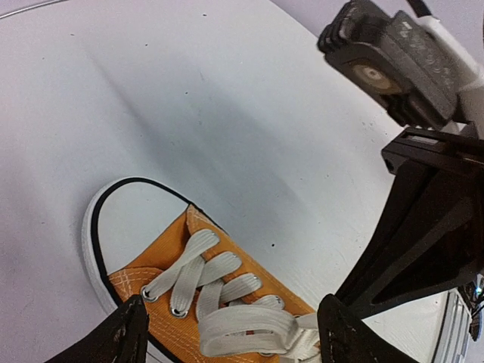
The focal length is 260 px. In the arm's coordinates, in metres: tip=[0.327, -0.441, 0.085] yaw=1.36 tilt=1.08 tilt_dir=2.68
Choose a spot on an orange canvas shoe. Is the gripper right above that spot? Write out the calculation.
Orange canvas shoe: at (128, 256)
Going straight down, the gripper lands at: (212, 310)
Offset right in the image ≈ -0.043 m
Offset up in the image ≈ 0.024 m
Image right, in the arm's axes = (cos(yaw), sin(yaw)) = (cos(1.36), sin(1.36)) = (0.209, 0.978)
Image up, in the arm's axes = (-sin(yaw), cos(yaw)) = (-0.978, 0.209)
Move = offset right × image right + offset up × image up = -0.043 × (0.209, 0.978) + 0.024 × (-0.978, 0.209) = (-0.032, -0.037) m
Goal = tip + move = (0.327, -0.441) + (-0.032, -0.037) = (0.295, -0.478) m
Length of the move = √((-0.032)² + (-0.037)²) = 0.049 m
Lined up (within 0.02 m)? 0.049 ≥ 0.02, so no
